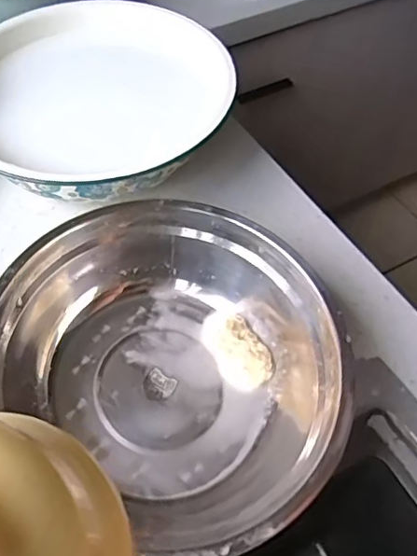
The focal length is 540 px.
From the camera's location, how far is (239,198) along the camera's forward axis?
53.5cm

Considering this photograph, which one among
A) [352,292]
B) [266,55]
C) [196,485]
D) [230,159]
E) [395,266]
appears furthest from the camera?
[395,266]

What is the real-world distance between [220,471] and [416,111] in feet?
4.255

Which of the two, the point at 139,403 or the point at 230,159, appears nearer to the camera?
the point at 139,403

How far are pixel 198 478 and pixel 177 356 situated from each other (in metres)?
0.090

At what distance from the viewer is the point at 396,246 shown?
5.370ft

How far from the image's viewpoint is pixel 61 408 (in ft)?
1.365

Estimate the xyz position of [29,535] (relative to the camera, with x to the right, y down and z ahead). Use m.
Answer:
(-0.024, 0.033, 0.073)

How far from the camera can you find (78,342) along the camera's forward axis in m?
0.445

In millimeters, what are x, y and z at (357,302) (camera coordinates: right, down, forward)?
(125, 18, 486)

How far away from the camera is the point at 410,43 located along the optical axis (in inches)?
46.69

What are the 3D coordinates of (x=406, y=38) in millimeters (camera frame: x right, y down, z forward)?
(425, -520, 1163)

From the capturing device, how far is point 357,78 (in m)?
1.216

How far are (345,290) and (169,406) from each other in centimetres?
18.5

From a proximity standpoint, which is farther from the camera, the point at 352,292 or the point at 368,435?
the point at 352,292

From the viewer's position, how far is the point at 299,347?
0.477 metres

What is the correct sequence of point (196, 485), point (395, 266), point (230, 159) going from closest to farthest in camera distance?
point (196, 485) → point (230, 159) → point (395, 266)

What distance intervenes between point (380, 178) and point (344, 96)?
16.97 inches

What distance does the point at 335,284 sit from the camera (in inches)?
19.47

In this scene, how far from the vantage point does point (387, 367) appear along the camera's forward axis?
45.6 cm

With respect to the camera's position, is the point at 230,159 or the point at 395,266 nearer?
the point at 230,159

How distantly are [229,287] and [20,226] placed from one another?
21.0 cm

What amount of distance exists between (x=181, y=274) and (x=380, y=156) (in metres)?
1.234
